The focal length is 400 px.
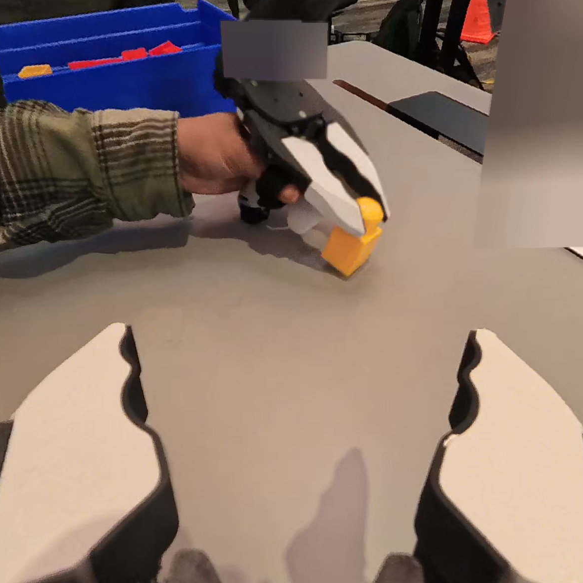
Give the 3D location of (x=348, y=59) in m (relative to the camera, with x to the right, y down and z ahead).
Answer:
(0.102, -0.409, 0.792)

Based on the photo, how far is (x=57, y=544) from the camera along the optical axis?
57mm

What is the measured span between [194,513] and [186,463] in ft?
0.11

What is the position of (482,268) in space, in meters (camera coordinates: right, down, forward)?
(0.174, -0.018, 0.370)

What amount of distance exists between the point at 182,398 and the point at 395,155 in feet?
1.32

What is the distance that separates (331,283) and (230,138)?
0.14 m

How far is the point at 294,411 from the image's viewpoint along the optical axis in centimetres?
26.7

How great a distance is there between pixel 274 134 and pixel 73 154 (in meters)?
0.16

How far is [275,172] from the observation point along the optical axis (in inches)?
12.90

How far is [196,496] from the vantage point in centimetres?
22.6

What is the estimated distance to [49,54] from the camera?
0.60 m

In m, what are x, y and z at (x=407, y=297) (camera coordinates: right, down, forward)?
(0.099, 0.008, 0.345)

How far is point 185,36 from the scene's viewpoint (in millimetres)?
662

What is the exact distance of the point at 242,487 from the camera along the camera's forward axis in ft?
0.75

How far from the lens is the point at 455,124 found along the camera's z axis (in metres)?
0.59

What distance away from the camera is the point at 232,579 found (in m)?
0.19

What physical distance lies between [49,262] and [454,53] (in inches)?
104.46
